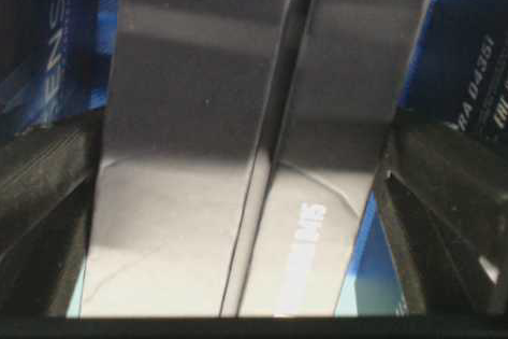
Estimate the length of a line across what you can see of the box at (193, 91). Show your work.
True size ≈ 3.0 cm
Edge pixels: (109, 80), (270, 102)
Size in the image = √((270 - 109)² + (102 - 80)²) = 162 px
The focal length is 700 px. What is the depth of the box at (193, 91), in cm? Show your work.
Distance from the camera = focal length · true size / size in the image = 700 · 3.0 / 162 = 13.0 cm
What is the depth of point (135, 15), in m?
0.124
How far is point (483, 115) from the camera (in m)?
0.151
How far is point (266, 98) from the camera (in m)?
0.130
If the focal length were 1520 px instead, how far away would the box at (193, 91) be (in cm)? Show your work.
Distance from the camera = focal length · true size / size in the image = 1520 · 3.0 / 162 = 28.1 cm
